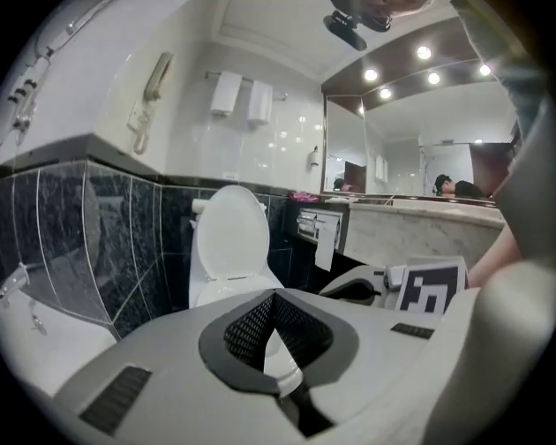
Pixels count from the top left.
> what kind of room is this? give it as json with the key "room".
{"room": "bathroom"}
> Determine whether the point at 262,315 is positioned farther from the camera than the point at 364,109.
no
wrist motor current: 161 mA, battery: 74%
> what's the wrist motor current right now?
161 mA
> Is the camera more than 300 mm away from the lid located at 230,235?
yes
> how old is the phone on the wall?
can't tell from a photo
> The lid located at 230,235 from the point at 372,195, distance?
approximately 1093 mm
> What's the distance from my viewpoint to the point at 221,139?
approximately 717 mm
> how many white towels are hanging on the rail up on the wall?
there are two towels on the rail.
